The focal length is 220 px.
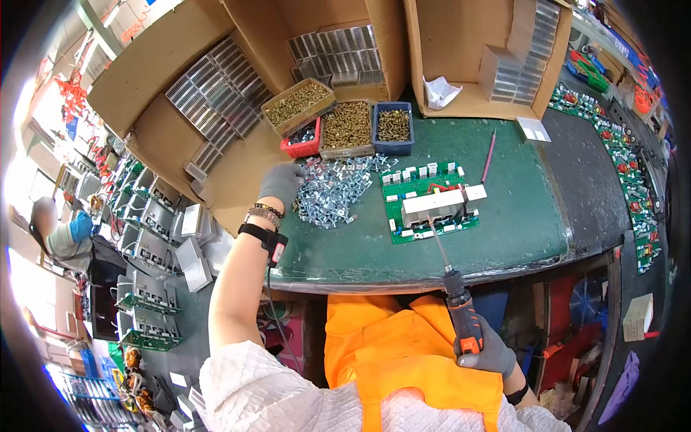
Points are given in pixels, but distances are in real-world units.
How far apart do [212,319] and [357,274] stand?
0.904 feet

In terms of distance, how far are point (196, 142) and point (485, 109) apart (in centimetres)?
89.3

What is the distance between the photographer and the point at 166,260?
0.493m

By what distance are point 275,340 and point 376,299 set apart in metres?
0.521

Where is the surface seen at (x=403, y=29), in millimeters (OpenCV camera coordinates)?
(149, -458, 416)

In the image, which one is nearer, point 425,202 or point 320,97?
point 425,202

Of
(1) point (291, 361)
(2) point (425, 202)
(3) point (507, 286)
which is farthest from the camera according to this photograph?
(3) point (507, 286)

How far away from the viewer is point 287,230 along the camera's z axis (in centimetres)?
48.7

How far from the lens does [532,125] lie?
1.404 ft

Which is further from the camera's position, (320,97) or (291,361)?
(291,361)

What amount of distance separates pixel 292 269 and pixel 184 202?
46.4 centimetres

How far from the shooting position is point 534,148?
0.425 metres

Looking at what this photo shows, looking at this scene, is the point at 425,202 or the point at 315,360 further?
the point at 315,360

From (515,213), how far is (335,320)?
0.487 m

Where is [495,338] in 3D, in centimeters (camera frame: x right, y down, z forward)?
(25.0, 21.8, 25.8)

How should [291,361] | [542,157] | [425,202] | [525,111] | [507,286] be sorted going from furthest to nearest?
1. [507,286]
2. [291,361]
3. [525,111]
4. [542,157]
5. [425,202]

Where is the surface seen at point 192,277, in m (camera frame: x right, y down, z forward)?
(-0.412, 0.188, 0.468)

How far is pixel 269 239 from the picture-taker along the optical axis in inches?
14.60

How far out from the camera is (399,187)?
1.525 ft

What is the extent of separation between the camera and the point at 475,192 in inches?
13.45

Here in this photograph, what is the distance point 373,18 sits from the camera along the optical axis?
0.329m

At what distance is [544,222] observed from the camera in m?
0.359

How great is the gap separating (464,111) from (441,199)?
1.107 ft
